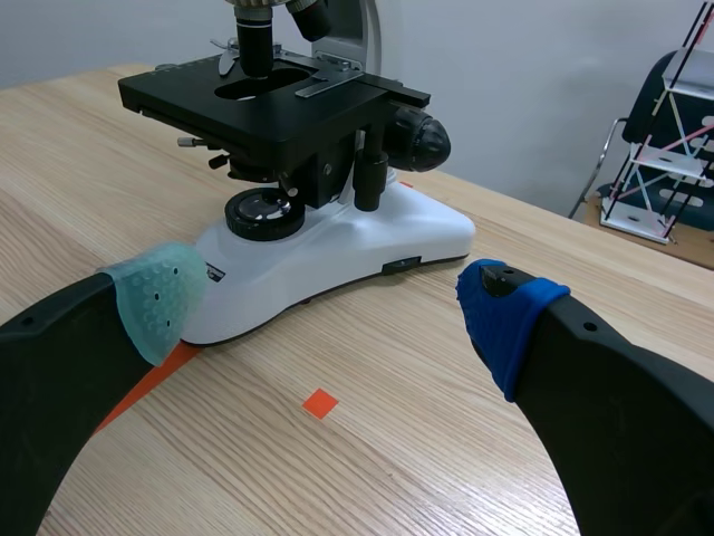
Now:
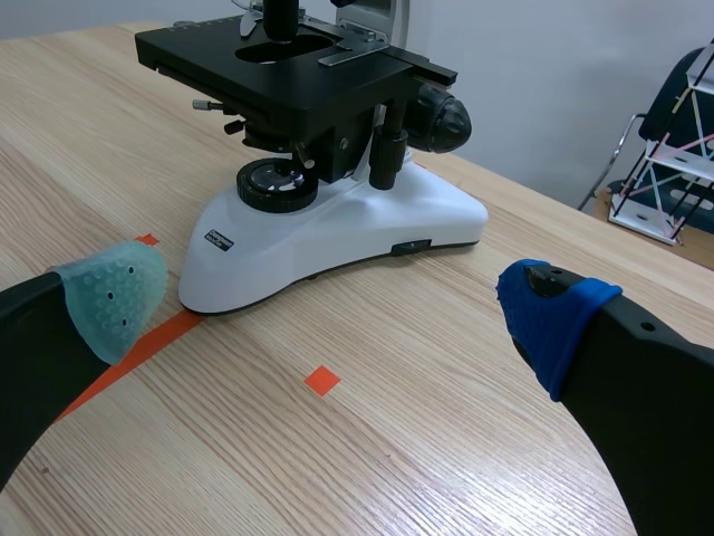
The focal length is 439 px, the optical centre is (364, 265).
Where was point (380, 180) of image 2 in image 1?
[365, 202]
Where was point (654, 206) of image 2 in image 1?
[644, 206]
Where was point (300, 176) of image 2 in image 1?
[287, 204]
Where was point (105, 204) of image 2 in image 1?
[99, 244]
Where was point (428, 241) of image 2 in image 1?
[418, 258]
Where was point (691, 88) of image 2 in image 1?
[667, 90]
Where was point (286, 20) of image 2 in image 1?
[262, 56]
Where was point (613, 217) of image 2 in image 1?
[604, 220]
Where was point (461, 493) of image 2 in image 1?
[465, 507]
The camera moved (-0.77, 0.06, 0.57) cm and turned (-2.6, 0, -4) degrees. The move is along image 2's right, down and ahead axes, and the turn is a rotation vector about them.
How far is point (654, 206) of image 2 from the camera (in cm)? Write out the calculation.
In image 1: (644, 206)
Lens distortion: small
Without the rotation = (644, 206) rotated by (2.6, 0, 4) degrees = (650, 205)
Disparity in x = 650 - 654 = -4 px, too small to triangulate
Depth ≈ 115.2 cm
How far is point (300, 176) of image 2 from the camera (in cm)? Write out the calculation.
In image 1: (287, 204)
Lens distortion: small
Without the rotation = (287, 204) rotated by (2.6, 0, 4) degrees = (292, 178)
Disparity in x = 292 - 300 = -8 px, too small to triangulate
Depth ≈ 35.0 cm
